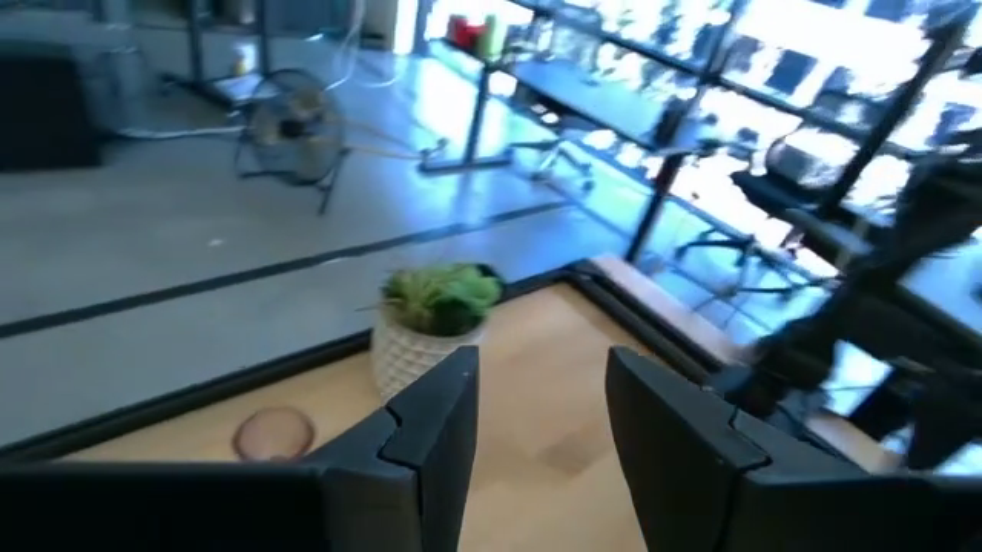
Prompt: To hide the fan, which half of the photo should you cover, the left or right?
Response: left

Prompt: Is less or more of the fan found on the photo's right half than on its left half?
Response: less

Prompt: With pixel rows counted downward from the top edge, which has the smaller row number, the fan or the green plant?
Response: the fan

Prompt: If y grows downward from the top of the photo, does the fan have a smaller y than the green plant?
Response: yes

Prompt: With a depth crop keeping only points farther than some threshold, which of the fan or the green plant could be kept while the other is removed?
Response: the fan

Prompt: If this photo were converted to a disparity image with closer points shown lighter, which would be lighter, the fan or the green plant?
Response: the green plant

